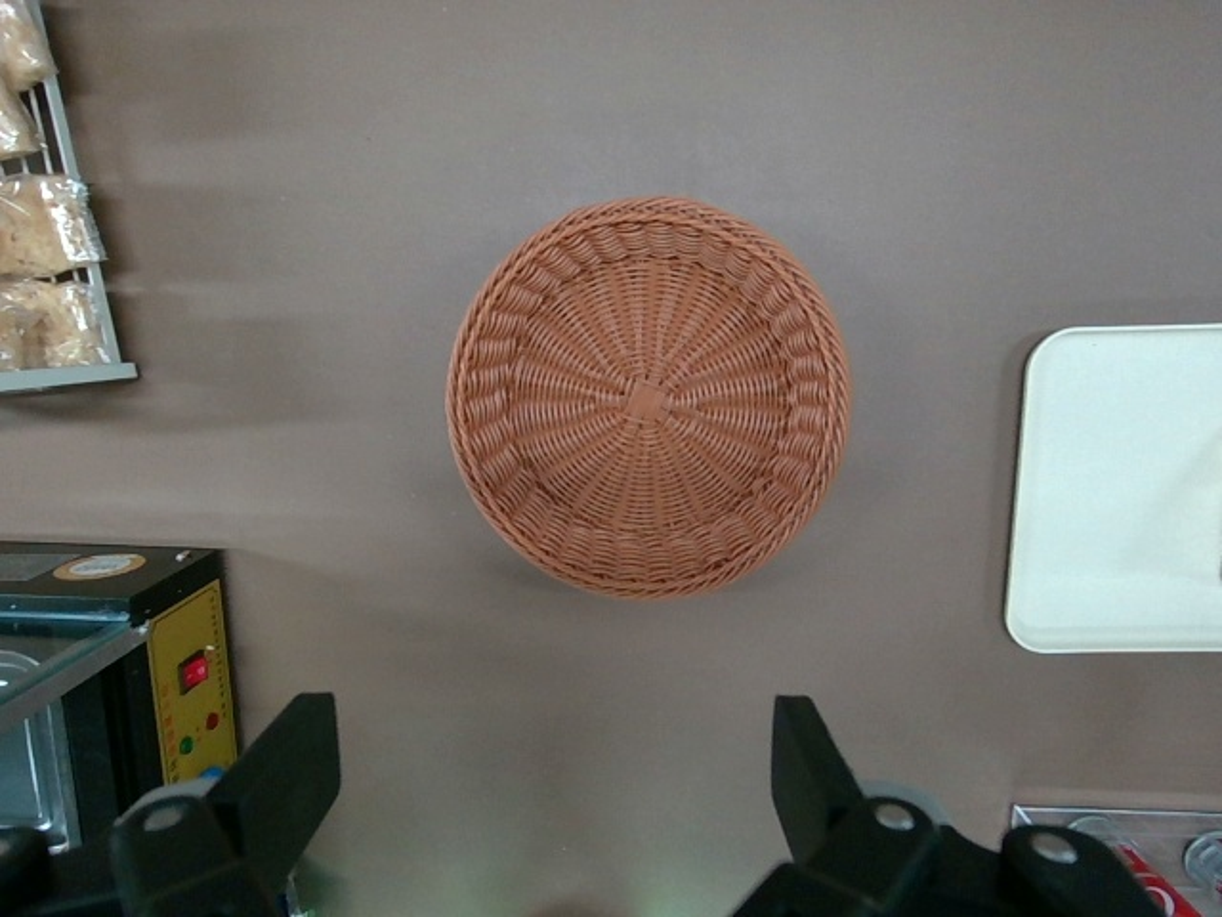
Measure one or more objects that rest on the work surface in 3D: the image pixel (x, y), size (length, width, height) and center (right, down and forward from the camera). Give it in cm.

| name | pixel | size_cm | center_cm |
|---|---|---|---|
| round wicker basket | [648, 398] | [28.1, 28.0, 5.8] | [2.6, -4.1, 56.2] |

